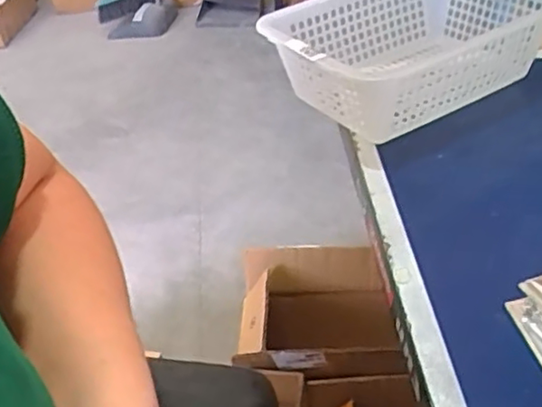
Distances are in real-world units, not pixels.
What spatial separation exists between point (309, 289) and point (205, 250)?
563 mm

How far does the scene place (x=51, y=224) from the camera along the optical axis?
32.8 centimetres

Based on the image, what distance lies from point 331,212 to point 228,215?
291 mm

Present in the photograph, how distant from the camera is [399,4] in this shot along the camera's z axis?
2.393 feet

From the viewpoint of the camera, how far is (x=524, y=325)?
0.414 meters

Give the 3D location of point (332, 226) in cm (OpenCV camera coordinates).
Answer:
(16.7, 6.2, 170.6)

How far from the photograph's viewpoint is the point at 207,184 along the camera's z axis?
76.93 inches

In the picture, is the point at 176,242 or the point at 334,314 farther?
the point at 176,242

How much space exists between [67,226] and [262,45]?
227.8 cm

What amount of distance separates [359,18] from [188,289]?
42.77 inches

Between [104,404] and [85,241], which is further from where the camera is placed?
[85,241]

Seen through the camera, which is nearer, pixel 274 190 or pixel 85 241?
pixel 85 241

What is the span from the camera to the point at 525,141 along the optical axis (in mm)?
582

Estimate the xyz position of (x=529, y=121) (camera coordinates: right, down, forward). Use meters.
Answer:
(0.249, -0.079, 0.608)

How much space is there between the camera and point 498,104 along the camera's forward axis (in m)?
0.636

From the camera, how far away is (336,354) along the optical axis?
3.166 ft

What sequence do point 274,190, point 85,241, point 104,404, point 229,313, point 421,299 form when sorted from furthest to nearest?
point 274,190 > point 229,313 > point 421,299 > point 85,241 > point 104,404

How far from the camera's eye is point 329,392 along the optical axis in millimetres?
1008

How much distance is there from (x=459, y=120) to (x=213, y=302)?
1.116 meters

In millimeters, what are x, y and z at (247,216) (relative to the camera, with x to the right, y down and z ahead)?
(-64, 37, 1764)

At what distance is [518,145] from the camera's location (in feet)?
1.898

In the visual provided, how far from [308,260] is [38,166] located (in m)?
0.834

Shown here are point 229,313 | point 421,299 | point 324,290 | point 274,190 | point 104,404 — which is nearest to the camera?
point 104,404
